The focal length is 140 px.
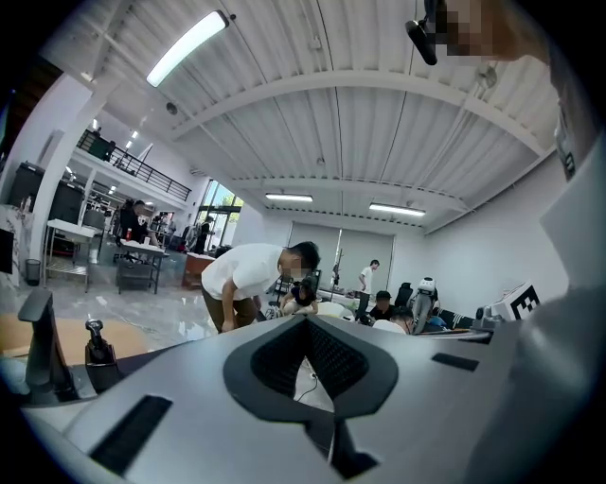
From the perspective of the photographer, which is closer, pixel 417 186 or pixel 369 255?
pixel 417 186

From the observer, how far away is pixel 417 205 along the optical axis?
2.83 metres

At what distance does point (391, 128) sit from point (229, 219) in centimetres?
511.4

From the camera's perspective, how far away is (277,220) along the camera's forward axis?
16.092 feet

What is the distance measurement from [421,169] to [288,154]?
230.6 centimetres

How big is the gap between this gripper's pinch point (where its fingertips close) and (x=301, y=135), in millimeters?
2400

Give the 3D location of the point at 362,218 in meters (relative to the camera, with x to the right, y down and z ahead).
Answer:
(1.846, -0.766, 4.332)

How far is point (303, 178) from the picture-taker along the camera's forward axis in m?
2.95

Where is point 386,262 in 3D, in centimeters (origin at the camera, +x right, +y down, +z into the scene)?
(257.2, 61.1, 407.1)

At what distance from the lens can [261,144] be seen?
7.007 ft

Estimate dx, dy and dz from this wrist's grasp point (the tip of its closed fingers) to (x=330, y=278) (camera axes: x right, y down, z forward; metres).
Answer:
(0.830, 1.068, 4.250)

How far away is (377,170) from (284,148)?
5.433ft

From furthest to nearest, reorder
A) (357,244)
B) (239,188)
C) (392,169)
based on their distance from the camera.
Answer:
(357,244), (239,188), (392,169)

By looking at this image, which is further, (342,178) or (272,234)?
(272,234)

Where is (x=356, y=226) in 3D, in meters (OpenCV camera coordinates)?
(1.649, -0.519, 4.337)

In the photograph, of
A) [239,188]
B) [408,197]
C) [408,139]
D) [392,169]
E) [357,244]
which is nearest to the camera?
[408,139]

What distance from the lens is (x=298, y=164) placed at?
256.4 cm

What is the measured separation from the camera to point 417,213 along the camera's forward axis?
2.47 m

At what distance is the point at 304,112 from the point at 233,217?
4.24 metres

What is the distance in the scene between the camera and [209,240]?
185.33 inches

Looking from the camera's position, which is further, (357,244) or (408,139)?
(357,244)

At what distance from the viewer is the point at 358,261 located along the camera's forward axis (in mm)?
4287

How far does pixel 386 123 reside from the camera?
1302 mm

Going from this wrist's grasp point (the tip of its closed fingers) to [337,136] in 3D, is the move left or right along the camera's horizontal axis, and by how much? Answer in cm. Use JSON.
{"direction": "right", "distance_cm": 46.7}

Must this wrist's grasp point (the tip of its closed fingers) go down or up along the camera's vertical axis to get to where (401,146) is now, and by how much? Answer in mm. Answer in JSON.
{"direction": "up", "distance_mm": 1418}

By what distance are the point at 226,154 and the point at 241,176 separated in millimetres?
829

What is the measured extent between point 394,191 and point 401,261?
97.72 inches
